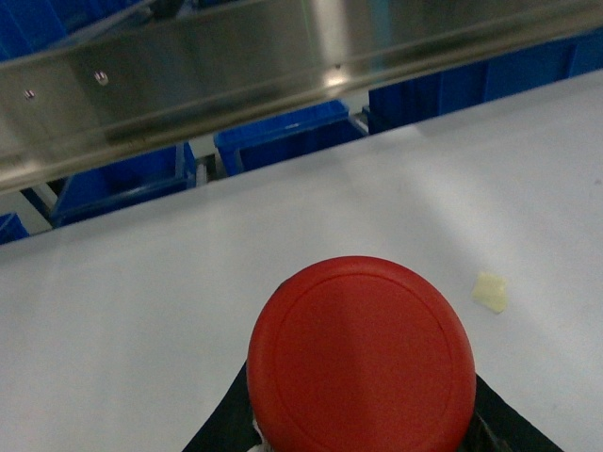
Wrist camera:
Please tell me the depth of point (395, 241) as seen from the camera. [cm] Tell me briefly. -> 33.9 centimeters.
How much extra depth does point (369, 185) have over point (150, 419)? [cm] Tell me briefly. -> Point (369, 185) sits 13.4 centimeters further back.
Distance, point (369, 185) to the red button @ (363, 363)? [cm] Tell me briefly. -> Around 34.4 centimeters.
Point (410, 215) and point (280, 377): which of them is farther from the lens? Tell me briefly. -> Point (410, 215) sits farther back.
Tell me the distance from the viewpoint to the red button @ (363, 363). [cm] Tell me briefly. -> Depth: 6.5 centimeters.
